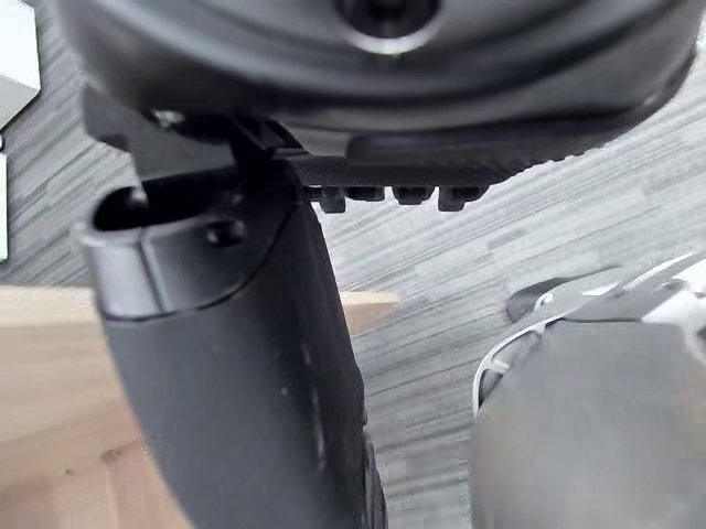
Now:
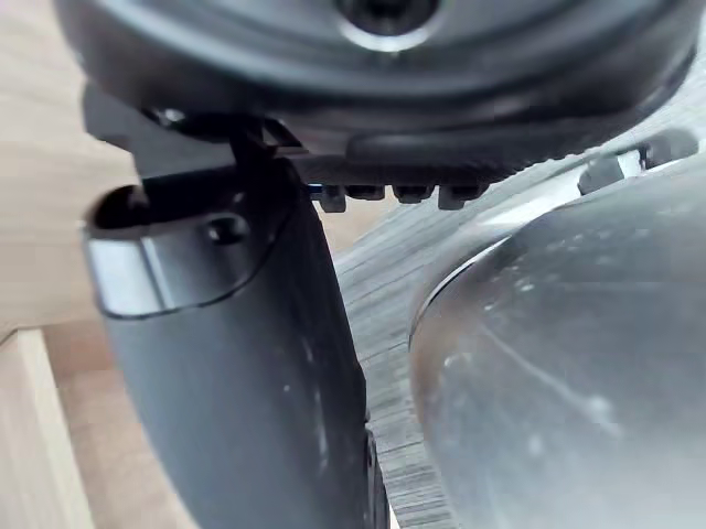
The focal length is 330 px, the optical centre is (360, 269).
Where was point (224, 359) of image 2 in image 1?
moved
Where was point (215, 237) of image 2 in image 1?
on the gripper
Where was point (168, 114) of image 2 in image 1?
on the gripper
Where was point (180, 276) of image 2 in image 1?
moved
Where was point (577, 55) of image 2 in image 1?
on the gripper
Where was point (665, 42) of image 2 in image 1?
on the gripper
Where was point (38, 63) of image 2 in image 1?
out of view
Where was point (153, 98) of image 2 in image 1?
on the gripper
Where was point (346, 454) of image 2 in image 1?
on the gripper
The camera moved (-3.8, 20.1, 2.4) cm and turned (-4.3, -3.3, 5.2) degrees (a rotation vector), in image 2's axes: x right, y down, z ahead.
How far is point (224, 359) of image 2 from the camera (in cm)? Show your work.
Same point in image 1: it moved, so can't triangulate
Depth by eye: about 4.8 cm
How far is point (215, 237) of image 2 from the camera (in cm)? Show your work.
Same point in image 1: it moves with the camera, so can't triangulate
Depth by eye: about 4.1 cm
